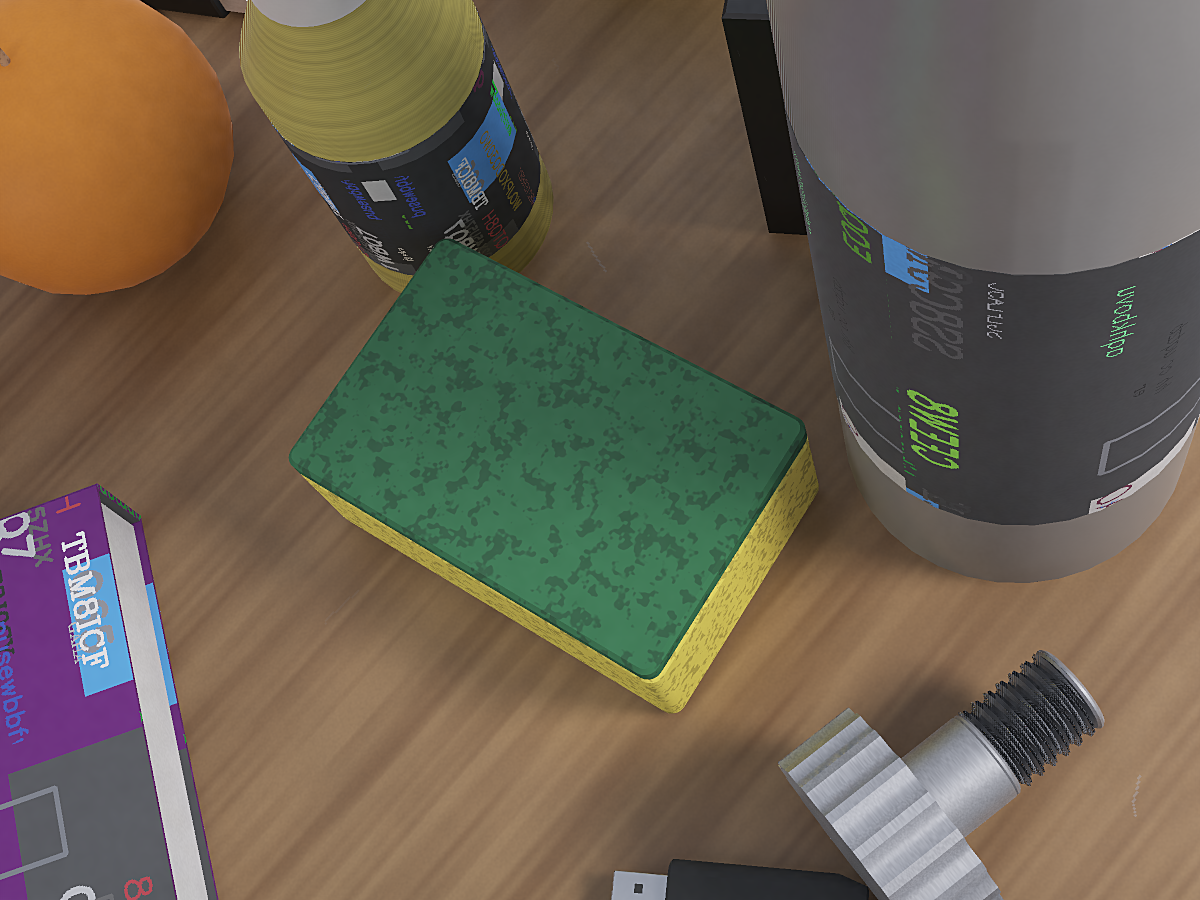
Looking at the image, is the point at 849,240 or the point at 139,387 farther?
the point at 139,387

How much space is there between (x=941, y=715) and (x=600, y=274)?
0.136 meters

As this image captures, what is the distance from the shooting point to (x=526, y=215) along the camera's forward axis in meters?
0.419

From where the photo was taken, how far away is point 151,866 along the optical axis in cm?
36.9

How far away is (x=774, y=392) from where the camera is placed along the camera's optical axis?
0.407 meters

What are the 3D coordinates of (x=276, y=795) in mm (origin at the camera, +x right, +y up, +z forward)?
(-74, -79, 395)

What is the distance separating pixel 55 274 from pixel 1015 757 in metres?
0.246

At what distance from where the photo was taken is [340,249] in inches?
17.50

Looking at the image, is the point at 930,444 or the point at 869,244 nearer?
the point at 869,244

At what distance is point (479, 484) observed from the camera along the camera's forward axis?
1.216ft

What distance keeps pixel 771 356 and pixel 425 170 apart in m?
0.094

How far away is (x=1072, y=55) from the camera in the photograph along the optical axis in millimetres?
201

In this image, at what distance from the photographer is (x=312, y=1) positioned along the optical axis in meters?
0.335

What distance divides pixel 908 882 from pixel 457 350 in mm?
149

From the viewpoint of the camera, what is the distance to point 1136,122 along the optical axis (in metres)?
0.207

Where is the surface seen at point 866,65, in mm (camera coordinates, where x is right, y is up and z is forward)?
(33, 48, 214)

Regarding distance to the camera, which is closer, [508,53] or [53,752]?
[53,752]

